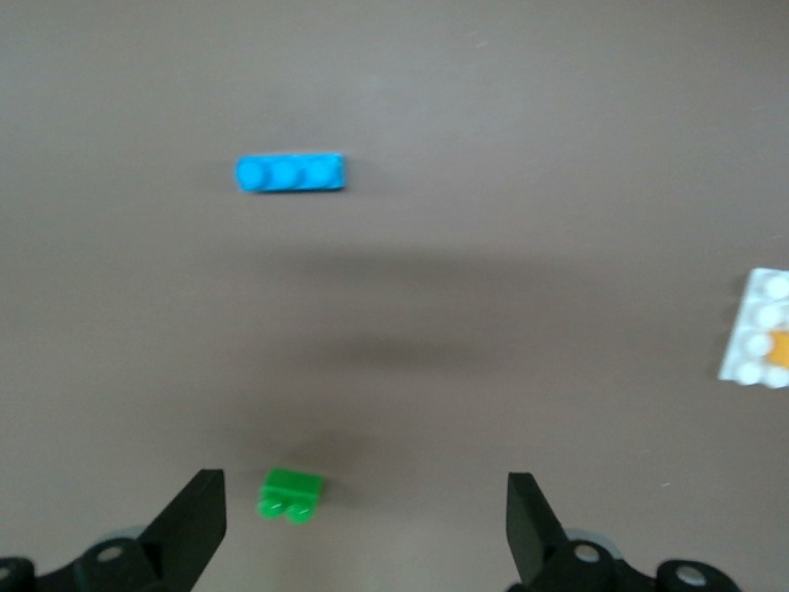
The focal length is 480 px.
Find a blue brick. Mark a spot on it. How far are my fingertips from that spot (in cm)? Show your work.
Where the fingertips would meet: pixel (368, 482), depth ~ 16.4 cm
Blue brick: pixel (277, 172), depth ~ 43.3 cm
Ahead = object depth - fingertip depth = 43.3 - 16.4 = 26.9 cm
Right of the fingertips ~ -9.9 cm
Down from the fingertips ~ -17.9 cm
Distance = sqrt(ahead**2 + right**2 + down**2) = sqrt(26.9**2 + (-9.9)**2 + (-17.9)**2) = 33.8 cm
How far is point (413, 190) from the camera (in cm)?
48.4
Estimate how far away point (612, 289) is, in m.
0.51
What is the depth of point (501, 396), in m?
0.54
